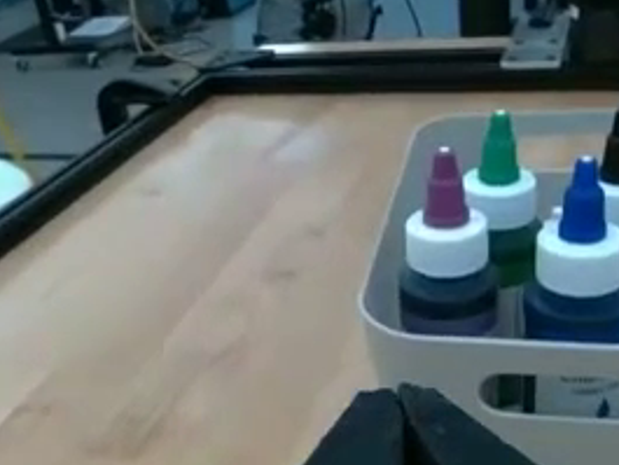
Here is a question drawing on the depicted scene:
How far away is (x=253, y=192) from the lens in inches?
21.55

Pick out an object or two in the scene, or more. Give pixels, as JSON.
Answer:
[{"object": "tray", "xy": [442, 386]}]

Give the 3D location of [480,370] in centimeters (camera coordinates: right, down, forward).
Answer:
(5.2, 4.2, 22.9)

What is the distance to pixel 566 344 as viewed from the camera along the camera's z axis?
21.7 cm

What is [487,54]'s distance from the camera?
2.353ft

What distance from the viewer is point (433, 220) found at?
0.820 feet

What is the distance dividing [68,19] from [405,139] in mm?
4457

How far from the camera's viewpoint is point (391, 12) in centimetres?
350.4

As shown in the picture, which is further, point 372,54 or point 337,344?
point 372,54

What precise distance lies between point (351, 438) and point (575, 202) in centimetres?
16.8

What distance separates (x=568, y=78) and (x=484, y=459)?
0.623 meters

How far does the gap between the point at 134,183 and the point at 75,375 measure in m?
0.240

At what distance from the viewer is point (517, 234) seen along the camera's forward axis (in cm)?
27.5

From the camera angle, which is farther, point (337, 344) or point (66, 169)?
point (66, 169)

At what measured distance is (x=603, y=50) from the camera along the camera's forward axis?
0.638 metres

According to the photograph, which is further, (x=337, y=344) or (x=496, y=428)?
(x=337, y=344)

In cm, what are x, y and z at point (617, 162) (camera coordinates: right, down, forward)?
(10.7, -2.4, 26.2)

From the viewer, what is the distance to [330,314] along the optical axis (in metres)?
0.395
